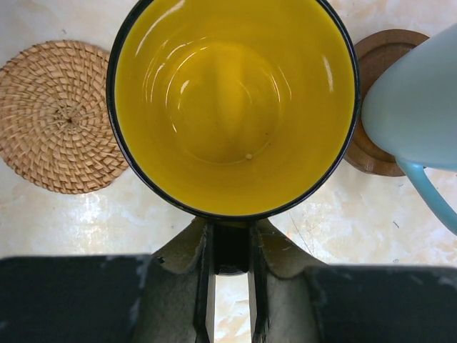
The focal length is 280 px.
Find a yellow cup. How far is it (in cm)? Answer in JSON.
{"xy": [233, 96], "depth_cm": 14.4}
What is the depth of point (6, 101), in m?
0.19
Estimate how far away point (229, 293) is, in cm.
21.9
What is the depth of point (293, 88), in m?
0.13
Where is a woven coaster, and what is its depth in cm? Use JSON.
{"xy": [58, 142], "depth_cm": 19.5}
